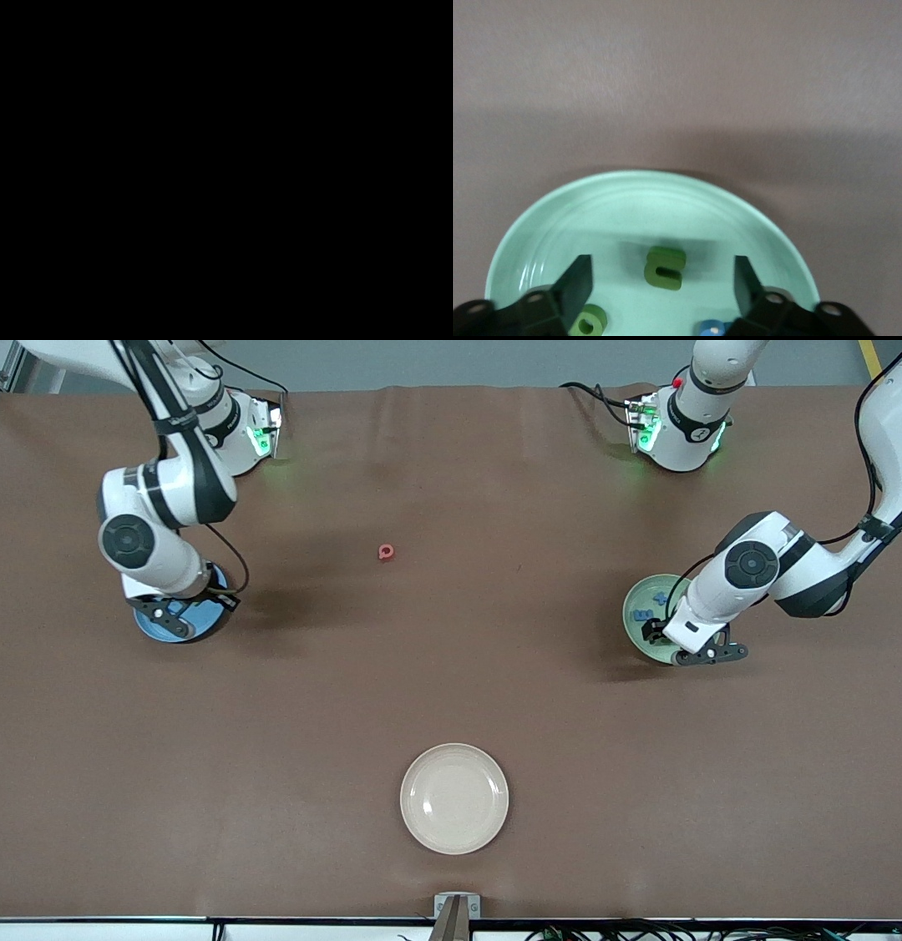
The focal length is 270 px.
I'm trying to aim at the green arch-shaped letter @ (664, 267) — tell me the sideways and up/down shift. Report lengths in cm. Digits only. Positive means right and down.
(0.2, -0.4)
